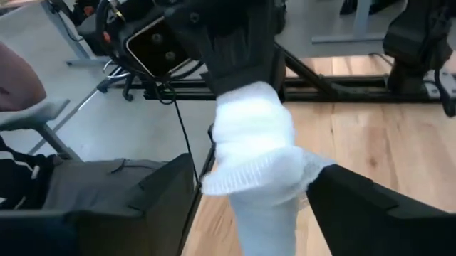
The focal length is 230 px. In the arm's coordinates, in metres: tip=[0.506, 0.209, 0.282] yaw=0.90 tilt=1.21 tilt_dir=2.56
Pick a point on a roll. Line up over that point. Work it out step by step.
Roll: at (254, 131)
Where the gripper would land: (249, 165)
Error right in the image ≈ 0.004 m
Error up in the image ≈ 0.001 m
Image right, in the arm's axes = (cos(yaw), sin(yaw)) = (cos(0.90), sin(0.90)) = (0.622, 0.783)
Image up, in the arm's axes = (-sin(yaw), cos(yaw)) = (-0.783, 0.622)
Move = error right × image right + error up × image up = 0.004 × (0.622, 0.783) + 0.001 × (-0.783, 0.622) = (0.002, 0.004) m
Goal = tip + move = (0.506, 0.209) + (0.002, 0.004) = (0.508, 0.213) m
Length of the move = √(0.002² + 0.004²) = 0.004 m
Lined up to begin with (within 0.02 m)? 0.004 < 0.02, so yes
